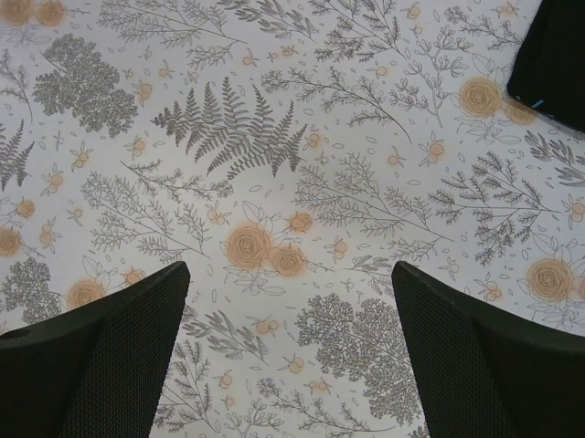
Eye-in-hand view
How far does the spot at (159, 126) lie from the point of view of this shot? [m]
About 0.364 m
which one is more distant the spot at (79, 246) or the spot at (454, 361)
The spot at (79, 246)
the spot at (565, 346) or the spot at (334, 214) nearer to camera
The spot at (565, 346)
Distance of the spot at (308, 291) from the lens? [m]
About 0.340 m
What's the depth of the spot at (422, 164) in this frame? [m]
About 0.341 m
